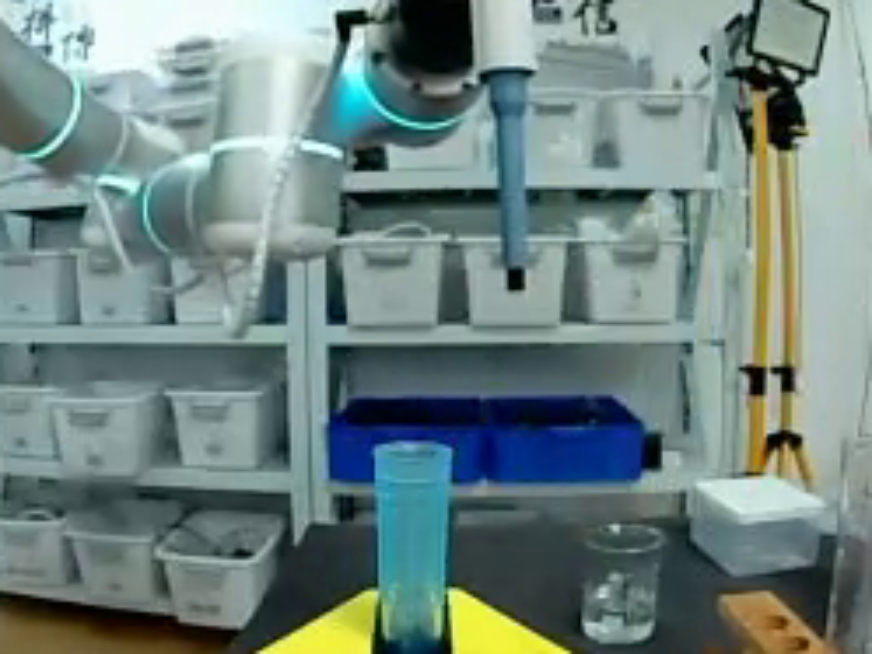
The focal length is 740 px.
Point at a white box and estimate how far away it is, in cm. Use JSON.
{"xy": [229, 424], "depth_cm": 205.6}
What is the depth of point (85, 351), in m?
2.514
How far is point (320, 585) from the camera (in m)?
0.666
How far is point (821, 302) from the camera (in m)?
2.410
